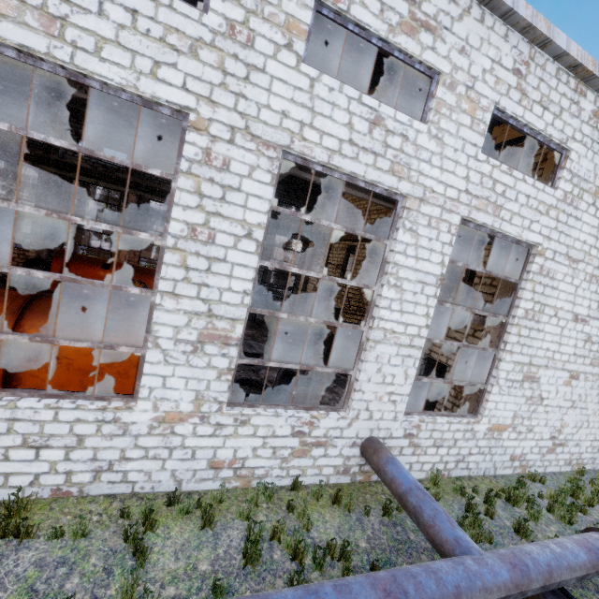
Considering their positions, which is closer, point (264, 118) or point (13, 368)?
point (264, 118)

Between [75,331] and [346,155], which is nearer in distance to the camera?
[346,155]

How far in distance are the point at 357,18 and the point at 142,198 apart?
19353 millimetres

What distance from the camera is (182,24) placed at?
4602 millimetres

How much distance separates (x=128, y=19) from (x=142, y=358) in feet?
17.4

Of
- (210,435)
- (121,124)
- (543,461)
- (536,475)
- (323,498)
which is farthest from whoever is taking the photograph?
(121,124)

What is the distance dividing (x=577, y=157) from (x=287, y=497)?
11.2 m

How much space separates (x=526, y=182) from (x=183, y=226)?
8208 mm

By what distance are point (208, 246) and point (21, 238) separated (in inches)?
1661

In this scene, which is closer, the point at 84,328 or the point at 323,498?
the point at 323,498

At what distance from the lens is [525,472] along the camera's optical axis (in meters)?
9.62

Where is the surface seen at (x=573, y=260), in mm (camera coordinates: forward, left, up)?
(8672, -7927, 1125)

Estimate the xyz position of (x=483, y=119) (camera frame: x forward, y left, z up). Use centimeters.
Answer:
(673, -413, 405)

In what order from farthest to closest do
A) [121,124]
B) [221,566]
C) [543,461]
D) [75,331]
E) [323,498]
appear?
1. [121,124]
2. [543,461]
3. [75,331]
4. [323,498]
5. [221,566]

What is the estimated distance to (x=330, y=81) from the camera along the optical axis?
5484 mm

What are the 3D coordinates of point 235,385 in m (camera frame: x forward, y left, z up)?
(9.97, 2.13, -2.85)

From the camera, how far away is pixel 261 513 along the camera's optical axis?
598cm

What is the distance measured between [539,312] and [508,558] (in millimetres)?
6497

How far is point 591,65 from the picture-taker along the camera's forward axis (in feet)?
23.4

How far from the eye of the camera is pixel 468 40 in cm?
624

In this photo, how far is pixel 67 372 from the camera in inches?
296

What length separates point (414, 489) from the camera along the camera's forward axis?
19.2 ft

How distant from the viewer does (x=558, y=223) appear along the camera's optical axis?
26.8ft
